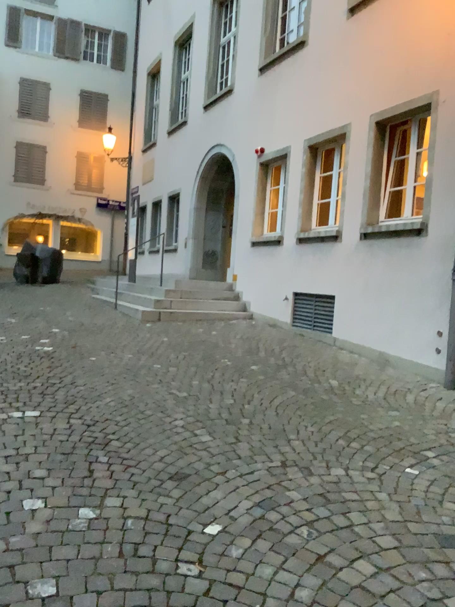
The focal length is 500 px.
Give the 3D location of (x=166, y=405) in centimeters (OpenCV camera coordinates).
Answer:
(-48, 87, 403)

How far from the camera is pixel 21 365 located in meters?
4.73

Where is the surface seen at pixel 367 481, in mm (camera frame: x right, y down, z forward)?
(823, 1079, 2953)

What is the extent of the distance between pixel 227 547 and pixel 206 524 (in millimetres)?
201

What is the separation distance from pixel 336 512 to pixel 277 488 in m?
0.36

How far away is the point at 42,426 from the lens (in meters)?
3.37

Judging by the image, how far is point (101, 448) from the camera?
313cm

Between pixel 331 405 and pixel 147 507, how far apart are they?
2.22 meters

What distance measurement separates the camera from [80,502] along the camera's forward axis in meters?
2.48

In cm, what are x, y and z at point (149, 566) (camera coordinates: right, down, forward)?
(-31, 110, 205)

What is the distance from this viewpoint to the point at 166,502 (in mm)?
2561

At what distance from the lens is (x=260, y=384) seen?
4754 mm

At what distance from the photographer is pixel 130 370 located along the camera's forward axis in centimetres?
489

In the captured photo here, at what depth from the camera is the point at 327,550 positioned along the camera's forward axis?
2.27 meters

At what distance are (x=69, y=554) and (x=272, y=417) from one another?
2.12m

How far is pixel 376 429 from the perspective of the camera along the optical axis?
3.81 meters

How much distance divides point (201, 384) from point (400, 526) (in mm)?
2426
